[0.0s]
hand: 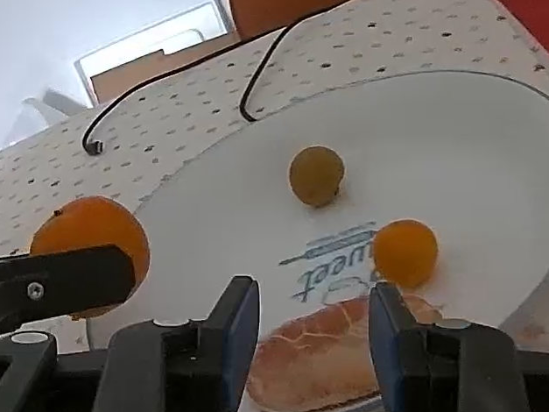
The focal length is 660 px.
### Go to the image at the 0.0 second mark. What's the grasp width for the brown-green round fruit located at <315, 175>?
2.6 cm.

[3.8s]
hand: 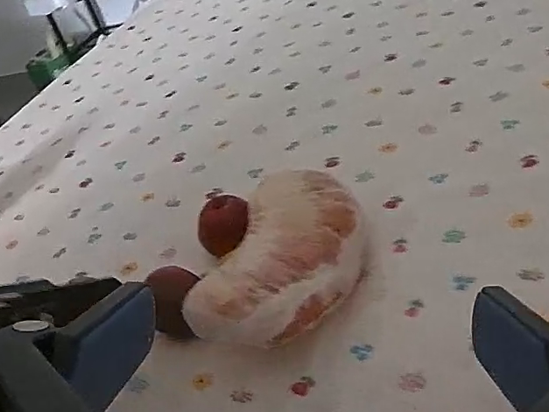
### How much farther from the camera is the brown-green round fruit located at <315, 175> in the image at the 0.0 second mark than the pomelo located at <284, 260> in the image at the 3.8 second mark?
10.0 cm.

